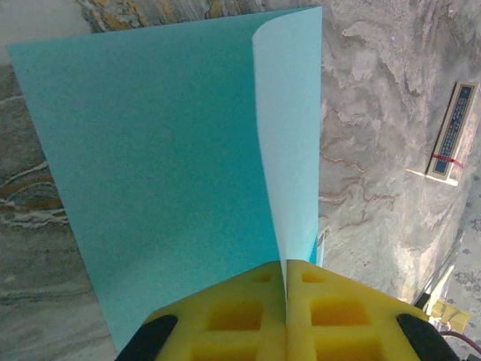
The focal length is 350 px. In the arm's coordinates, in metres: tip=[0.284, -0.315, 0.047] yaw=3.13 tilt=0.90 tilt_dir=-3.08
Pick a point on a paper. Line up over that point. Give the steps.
Paper: pixel (148, 126)
Where the gripper would land: (216, 240)
Offset right in the picture: about -0.016 m
Offset up in the picture: about 0.042 m
Picture right, in the arm's axes = (cos(yaw), sin(yaw)) = (cos(3.13), sin(3.13)) = (-1.000, 0.012)
Picture up, in the arm's axes = (-sin(yaw), cos(yaw)) = (-0.012, -1.000)
Move = offset right * picture right + offset up * picture up = -0.016 * (-1.000, 0.012) + 0.042 * (-0.012, -1.000) = (0.015, -0.042) m
Target = tip + move = (0.284, -0.315) + (0.015, -0.042) = (0.299, -0.357) m
Length of the move = sqrt(0.015^2 + (-0.042)^2) = 0.045 m
Already lined up (within 0.02 m)? 0.045 >= 0.02, so no
